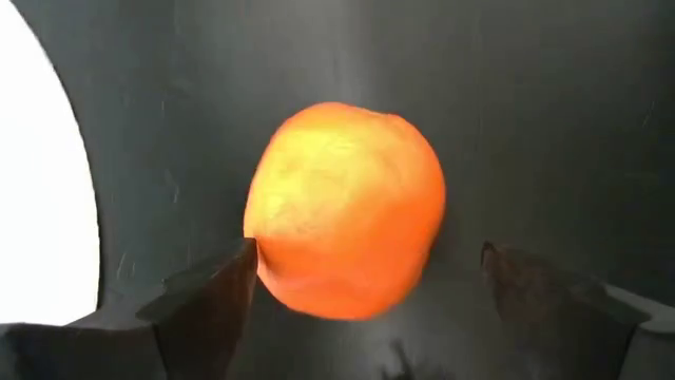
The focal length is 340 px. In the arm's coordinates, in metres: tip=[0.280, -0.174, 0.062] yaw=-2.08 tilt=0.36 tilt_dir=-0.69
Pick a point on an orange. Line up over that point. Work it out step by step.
Orange: pixel (343, 223)
Where the gripper would land: (372, 252)
Gap right in the image ≈ -0.010 m
Gap up in the image ≈ 0.012 m
Image right, in the arm's axes = (cos(yaw), sin(yaw)) = (cos(-2.08), sin(-2.08)) = (-0.487, -0.873)
Image up, in the arm's axes = (-sin(yaw), cos(yaw)) = (0.873, -0.487)
Move = gap right × image right + gap up × image up = -0.010 × (-0.487, -0.873) + 0.012 × (0.873, -0.487) = (0.015, 0.003) m
Goal = tip + move = (0.280, -0.174) + (0.015, 0.003) = (0.295, -0.171) m
Distance to move = √(0.015² + 0.003²) = 0.015 m
Lined up before the move (within 0.02 m)? 0.015 < 0.02, so yes
